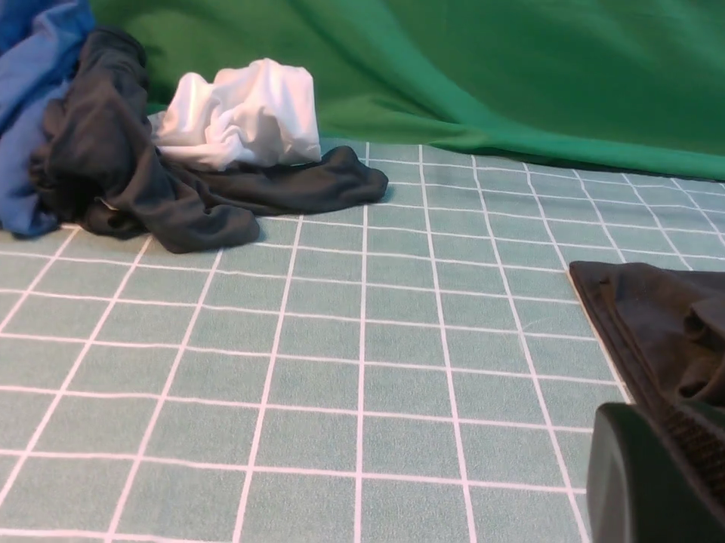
Estimate how far the spot at (109,316) lies from the spot at (569,223) in the physical scene.
=> ~34.6 cm.
From where the camera stands, is the spot at (109,316) or the spot at (321,259) closer?
=> The spot at (109,316).
Of the two, the spot at (105,54) and the spot at (236,314), which is closest to the camera?
=> The spot at (236,314).
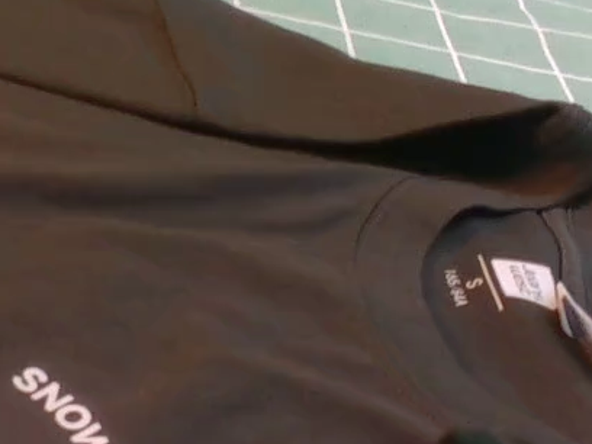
Estimate how far the spot at (578,180) lies from the spot at (155,260) in the physical scene.
=> ~17.4 cm.
From where the camera stands, is the spot at (453,224) or the spot at (155,260) closer?
=> The spot at (155,260).
Of the two, the spot at (34,260) and the spot at (578,180), which is closest to the camera?
=> The spot at (34,260).
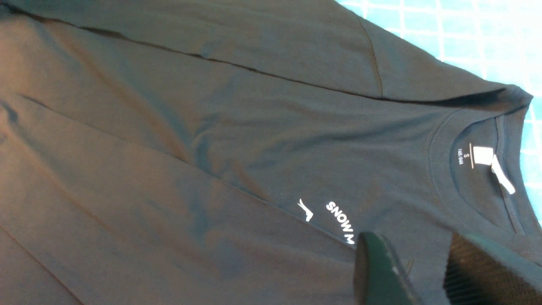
Estimate how far the spot at (58,64) lies from the spot at (351,17) in the physical scene.
=> ~37.1 cm.
From where the camera stands, is the spot at (351,17) or the spot at (405,188) closer?
=> The spot at (405,188).
Of the two, the spot at (26,21) and the spot at (452,114), which is closest to the camera?
=> The spot at (452,114).
